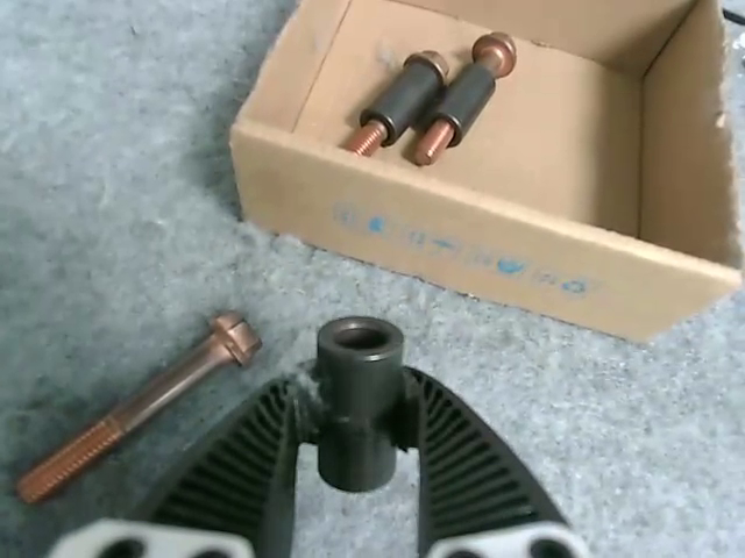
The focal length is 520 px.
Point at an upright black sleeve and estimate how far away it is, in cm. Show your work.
Pixel: (357, 408)
Opposite edges: (354, 316), (365, 491)
Size in the image = sqrt((365 - 354)**2 + (491 - 316)**2) = 175 px
Actual size ~ 3.9 cm
Distance = focal length * actual size / size in the image = 520 * 3.9 / 175 = 11.6 cm
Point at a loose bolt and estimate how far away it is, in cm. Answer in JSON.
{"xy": [140, 408], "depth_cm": 15.1}
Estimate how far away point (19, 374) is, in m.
0.156
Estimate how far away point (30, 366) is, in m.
0.158
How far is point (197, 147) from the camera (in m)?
0.202
